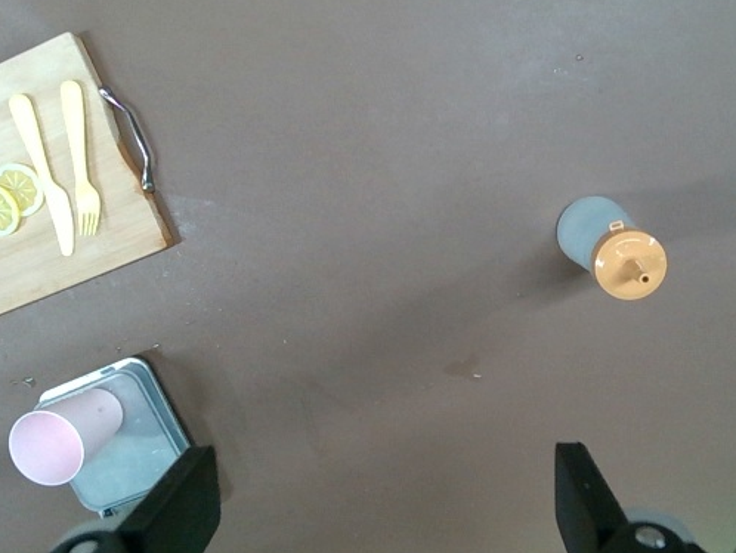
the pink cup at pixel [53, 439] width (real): 0.065 m.
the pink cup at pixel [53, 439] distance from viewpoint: 0.552 m.
